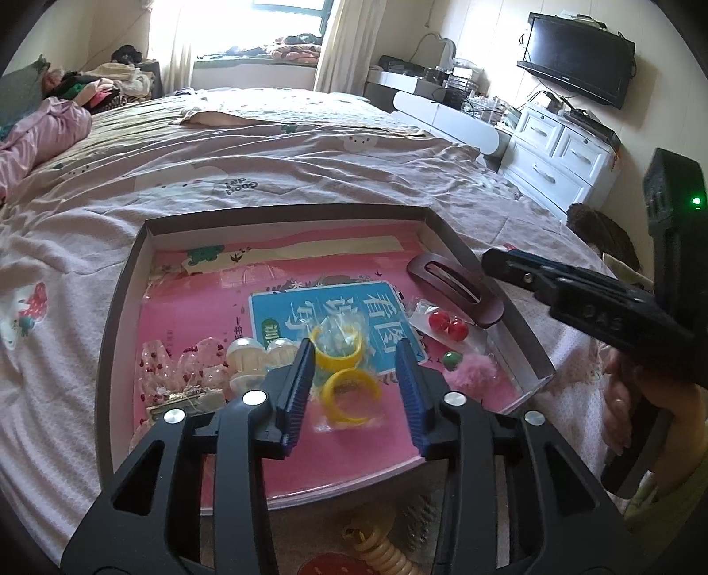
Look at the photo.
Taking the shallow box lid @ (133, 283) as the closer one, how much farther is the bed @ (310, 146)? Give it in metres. 0.302
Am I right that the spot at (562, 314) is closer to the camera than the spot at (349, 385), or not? Yes
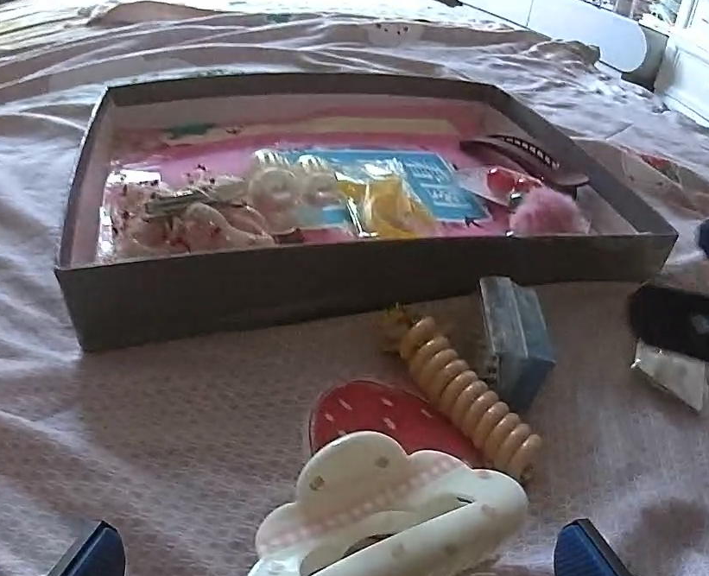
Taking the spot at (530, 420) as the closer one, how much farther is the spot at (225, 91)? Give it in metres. 0.179
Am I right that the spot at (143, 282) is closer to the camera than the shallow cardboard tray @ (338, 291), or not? Yes
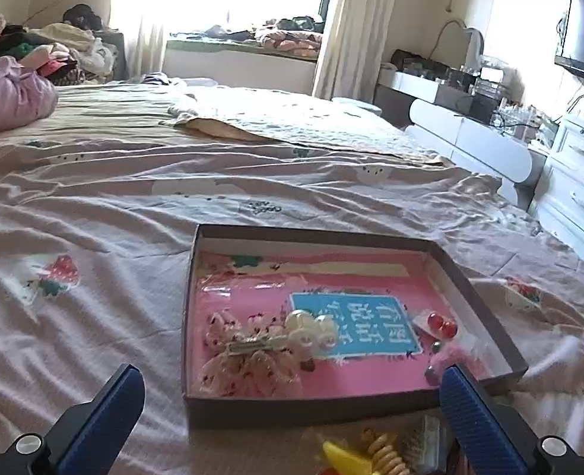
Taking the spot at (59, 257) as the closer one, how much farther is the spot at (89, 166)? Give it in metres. 0.218
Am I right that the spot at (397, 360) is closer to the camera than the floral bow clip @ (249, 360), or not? No
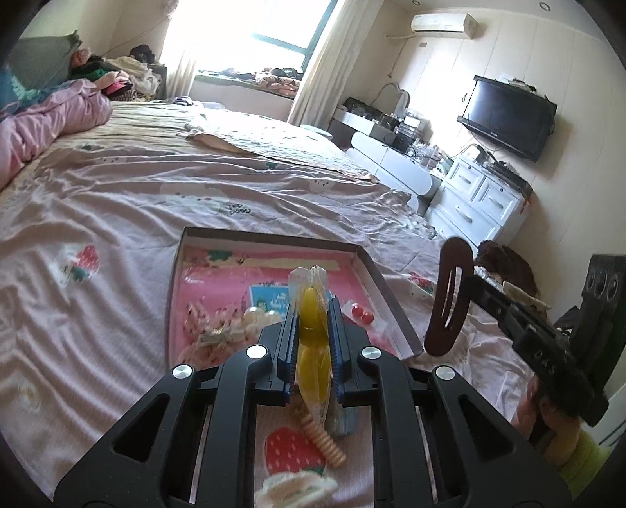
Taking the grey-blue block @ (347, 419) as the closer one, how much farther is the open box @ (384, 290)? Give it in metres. 0.181
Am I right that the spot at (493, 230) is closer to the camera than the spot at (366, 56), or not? Yes
